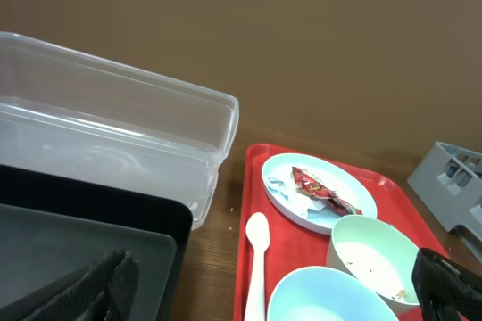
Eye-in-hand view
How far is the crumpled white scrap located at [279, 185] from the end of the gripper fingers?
Roughly 34.1 centimetres.
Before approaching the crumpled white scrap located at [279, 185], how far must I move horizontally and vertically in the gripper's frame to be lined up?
Right 0.7 centimetres; down 15.3 centimetres.
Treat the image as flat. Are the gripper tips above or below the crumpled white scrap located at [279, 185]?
Below.
